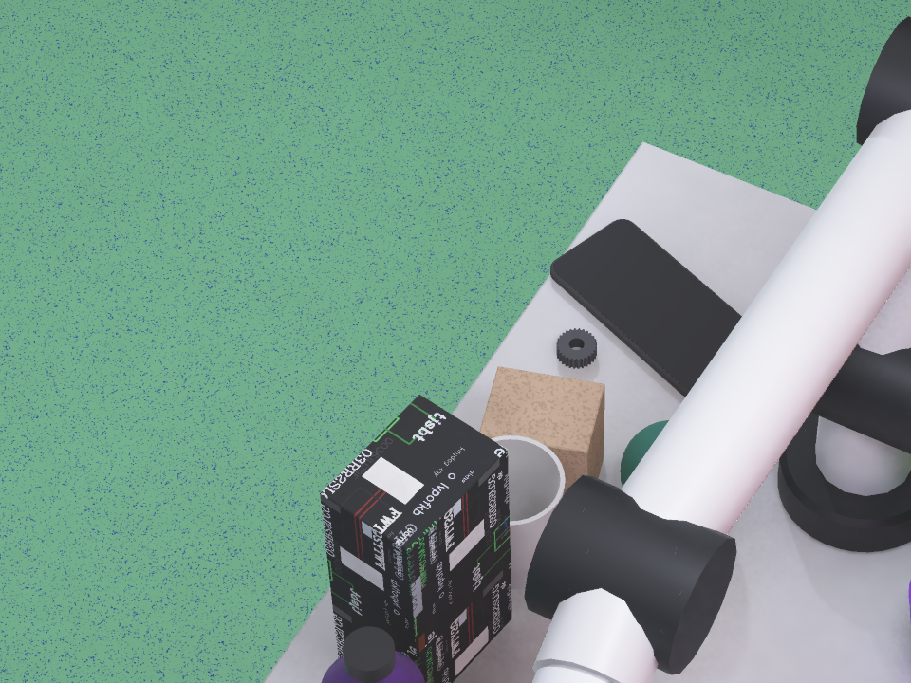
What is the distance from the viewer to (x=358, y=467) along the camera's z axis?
173.2 cm

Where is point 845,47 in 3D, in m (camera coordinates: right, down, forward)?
(0.427, -0.321, 3.234)

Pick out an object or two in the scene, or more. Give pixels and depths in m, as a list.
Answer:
- box [422, 540]: 1.703 m

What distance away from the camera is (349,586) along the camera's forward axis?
178.0cm

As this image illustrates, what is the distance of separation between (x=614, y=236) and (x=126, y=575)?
0.92 metres

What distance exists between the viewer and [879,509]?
188.2 centimetres

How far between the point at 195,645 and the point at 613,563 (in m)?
1.24

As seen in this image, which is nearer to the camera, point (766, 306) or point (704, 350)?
point (766, 306)

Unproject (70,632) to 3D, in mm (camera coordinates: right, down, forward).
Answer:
(-363, 275, 2792)

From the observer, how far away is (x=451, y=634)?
1.81 meters

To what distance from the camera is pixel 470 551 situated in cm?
176.9

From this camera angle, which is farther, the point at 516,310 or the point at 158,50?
the point at 158,50

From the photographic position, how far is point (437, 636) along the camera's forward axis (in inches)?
70.63

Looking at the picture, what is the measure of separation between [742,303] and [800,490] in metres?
0.19

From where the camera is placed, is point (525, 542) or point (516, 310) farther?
point (516, 310)

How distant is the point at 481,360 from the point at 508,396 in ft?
3.58

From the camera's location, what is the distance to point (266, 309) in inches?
119.25

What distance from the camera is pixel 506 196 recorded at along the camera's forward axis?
311.5cm
